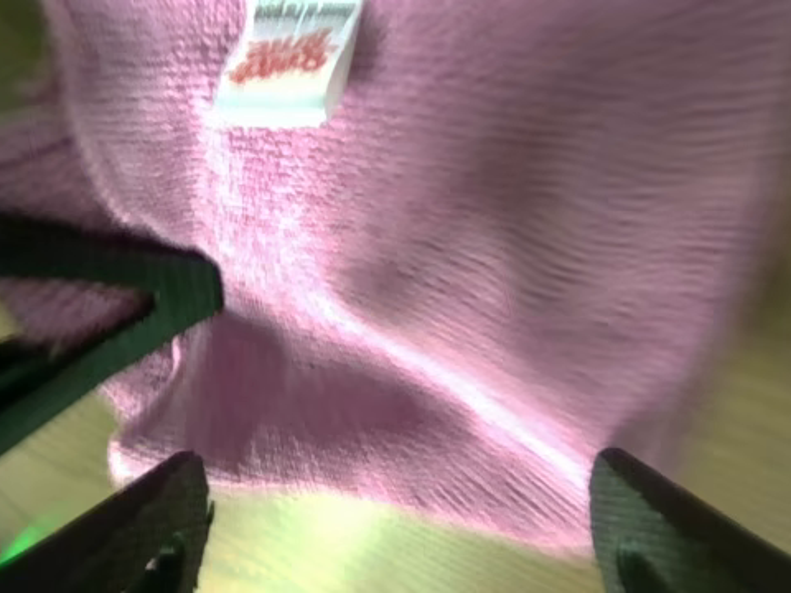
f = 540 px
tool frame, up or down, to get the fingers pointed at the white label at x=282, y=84 Up.
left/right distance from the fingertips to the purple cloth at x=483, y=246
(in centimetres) Right: 2.0 centimetres.
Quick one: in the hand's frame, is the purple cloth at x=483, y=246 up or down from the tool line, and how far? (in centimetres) Up: 3.2 centimetres.
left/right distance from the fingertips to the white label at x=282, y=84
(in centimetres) Left: 2.0 centimetres.
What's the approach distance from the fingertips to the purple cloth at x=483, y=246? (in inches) 1.6 inches.
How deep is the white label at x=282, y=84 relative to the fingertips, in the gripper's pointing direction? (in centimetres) 3.3 centimetres.
